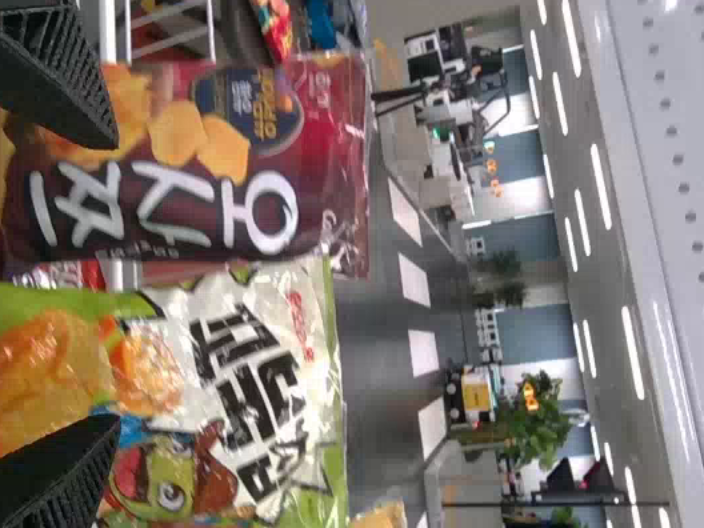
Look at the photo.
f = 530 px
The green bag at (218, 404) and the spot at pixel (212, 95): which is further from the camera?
spot at pixel (212, 95)
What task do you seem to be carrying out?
Picking or handling snack bags
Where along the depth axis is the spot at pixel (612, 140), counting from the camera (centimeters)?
29.2
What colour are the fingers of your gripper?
Your question is about my gripper fingers, and they are black.
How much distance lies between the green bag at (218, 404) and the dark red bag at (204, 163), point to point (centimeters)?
14.0
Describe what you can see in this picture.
The view is turned sideways and shows two large snack bags with Korean lettering close to black gripper fingers, with a wide indoor space behind them containing robotic equipment, plants, a floor with white markings and rows of ceiling lights.
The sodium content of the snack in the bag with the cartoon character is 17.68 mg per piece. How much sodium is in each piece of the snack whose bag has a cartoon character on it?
Each piece contains 17.68 mg of sodium.
